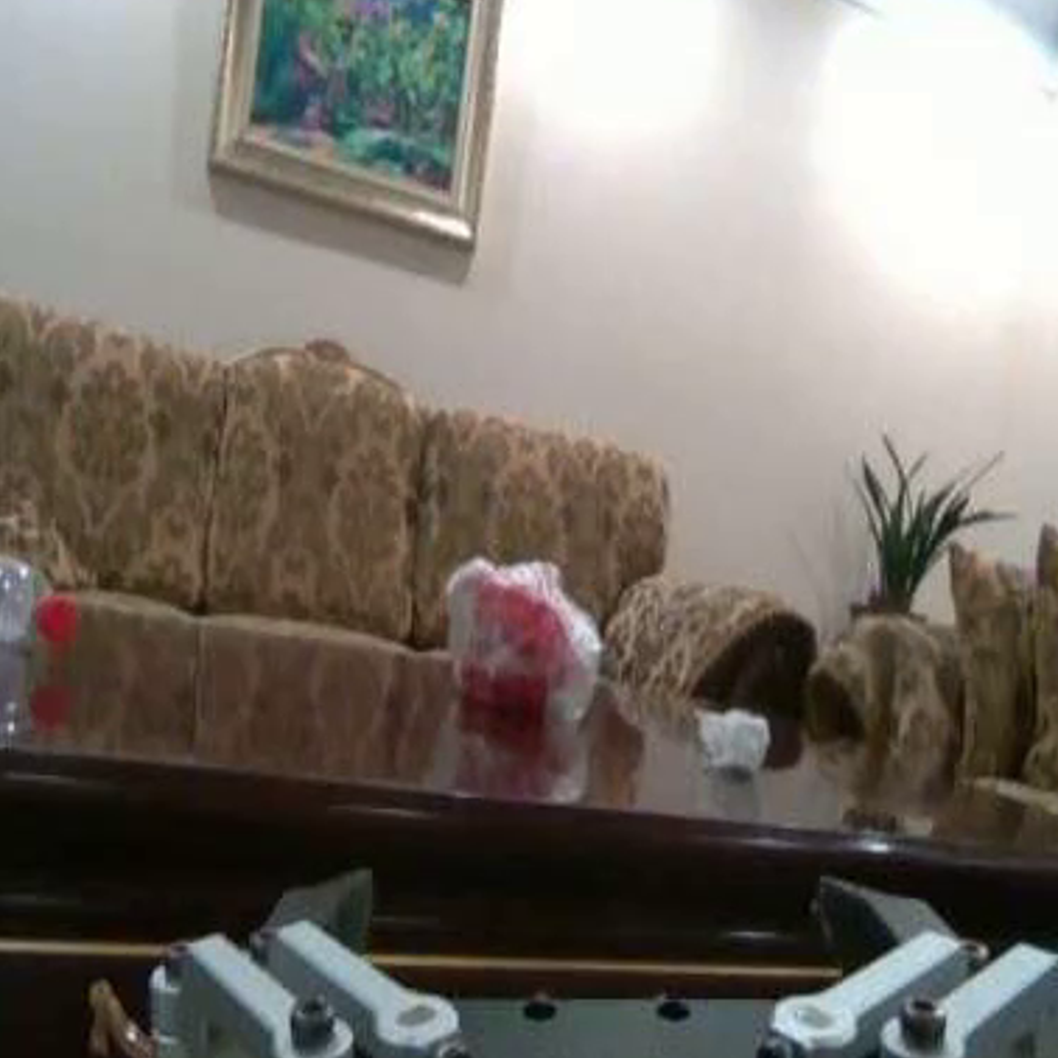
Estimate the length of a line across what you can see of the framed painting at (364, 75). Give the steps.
Real span: about 79.5 cm
Opposite edges: (221, 59), (491, 90)
Span in pixels = sqrt((491 - 221)^2 + (90 - 59)^2) = 272 px
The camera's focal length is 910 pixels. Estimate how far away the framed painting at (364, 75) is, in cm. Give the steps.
Depth = focal length * real span / span in pixels = 910 * 79.5 / 272 = 266.0 cm
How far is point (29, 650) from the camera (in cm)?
88.5
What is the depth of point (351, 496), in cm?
246.4
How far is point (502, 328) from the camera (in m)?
2.917
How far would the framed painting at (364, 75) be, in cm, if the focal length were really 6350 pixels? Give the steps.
Depth = focal length * real span / span in pixels = 6350 * 79.5 / 272 = 1856.0 cm
